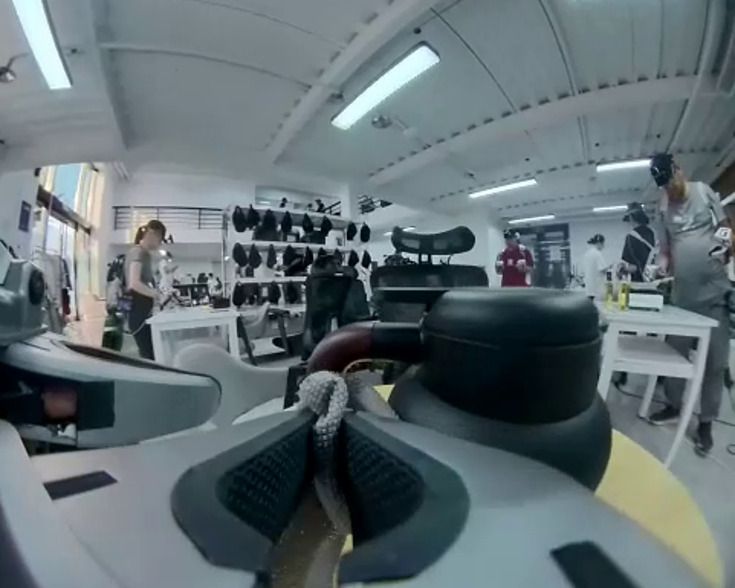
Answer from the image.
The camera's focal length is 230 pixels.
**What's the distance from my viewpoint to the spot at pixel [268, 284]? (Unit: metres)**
Estimated at 2.48 metres.

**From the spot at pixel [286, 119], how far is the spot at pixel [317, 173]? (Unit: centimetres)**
I get 116 centimetres.

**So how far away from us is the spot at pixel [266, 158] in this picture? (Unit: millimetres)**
The spot at pixel [266, 158] sits about 2843 millimetres away.

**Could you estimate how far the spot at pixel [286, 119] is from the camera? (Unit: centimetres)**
Roughly 222 centimetres.

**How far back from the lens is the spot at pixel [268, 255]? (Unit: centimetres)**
240 centimetres or so.

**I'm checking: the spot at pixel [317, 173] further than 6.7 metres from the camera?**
no

